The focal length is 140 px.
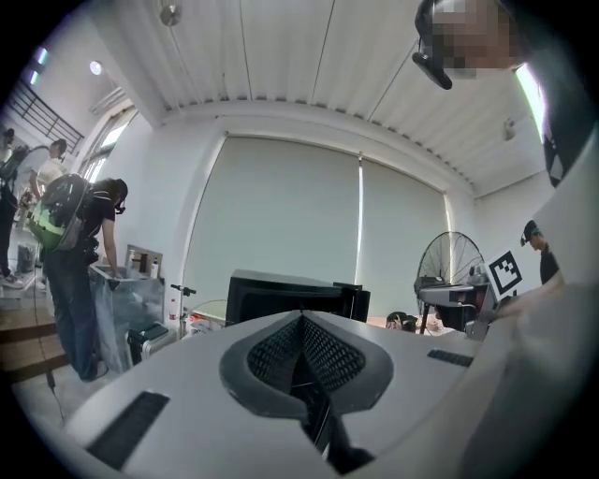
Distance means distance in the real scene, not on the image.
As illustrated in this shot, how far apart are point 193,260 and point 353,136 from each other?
7.694 feet

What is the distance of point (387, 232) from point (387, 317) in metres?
0.999

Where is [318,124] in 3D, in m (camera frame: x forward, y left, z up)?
(1.440, -0.226, 1.416)

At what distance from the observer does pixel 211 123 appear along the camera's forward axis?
1.294m

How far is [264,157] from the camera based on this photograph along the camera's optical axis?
1.493 meters

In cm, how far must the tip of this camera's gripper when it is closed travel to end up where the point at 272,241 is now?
128.3

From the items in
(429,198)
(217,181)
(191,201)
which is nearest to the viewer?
(191,201)

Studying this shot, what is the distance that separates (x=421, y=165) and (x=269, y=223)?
234.7 cm

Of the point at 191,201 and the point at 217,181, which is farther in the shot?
the point at 217,181

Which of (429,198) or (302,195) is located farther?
(429,198)

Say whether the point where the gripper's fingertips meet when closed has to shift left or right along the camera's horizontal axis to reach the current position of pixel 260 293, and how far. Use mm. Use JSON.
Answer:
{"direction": "left", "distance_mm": 110}

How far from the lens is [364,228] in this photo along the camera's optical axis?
4.904 feet

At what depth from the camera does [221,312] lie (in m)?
1.194

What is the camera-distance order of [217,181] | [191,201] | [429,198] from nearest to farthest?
1. [191,201]
2. [217,181]
3. [429,198]

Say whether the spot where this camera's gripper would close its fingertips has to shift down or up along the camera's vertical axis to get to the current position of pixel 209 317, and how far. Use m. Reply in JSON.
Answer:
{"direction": "down", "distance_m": 0.712}

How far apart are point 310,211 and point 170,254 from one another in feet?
4.682

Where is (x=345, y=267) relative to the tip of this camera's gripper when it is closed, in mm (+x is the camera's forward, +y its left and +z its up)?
(1299, -463, -222)

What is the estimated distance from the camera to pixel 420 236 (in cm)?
158.8

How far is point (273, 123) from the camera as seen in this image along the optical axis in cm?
141.5

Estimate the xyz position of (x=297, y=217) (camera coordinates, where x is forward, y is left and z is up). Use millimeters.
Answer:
(1425, 30, 234)

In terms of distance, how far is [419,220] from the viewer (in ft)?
5.330

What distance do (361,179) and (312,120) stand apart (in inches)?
37.01

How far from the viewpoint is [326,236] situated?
1432mm

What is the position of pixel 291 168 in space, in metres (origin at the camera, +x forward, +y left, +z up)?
(1.504, 0.098, 0.816)

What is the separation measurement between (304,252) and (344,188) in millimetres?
874

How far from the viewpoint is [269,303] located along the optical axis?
355mm
